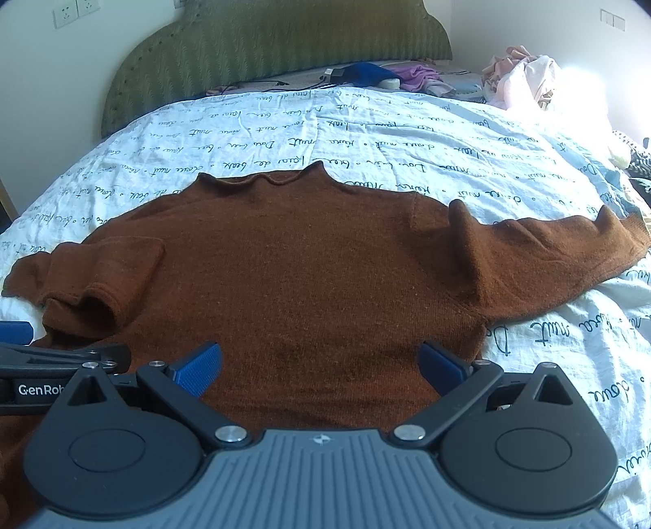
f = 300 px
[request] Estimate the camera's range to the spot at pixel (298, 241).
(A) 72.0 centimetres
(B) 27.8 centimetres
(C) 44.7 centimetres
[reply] (B)
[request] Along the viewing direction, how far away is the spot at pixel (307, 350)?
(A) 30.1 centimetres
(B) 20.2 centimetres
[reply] (B)
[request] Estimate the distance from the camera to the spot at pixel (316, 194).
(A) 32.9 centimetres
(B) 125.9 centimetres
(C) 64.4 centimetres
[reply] (A)
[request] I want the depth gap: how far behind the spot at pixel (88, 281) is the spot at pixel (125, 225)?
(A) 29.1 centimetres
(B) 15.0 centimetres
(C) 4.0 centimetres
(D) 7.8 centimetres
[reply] (D)
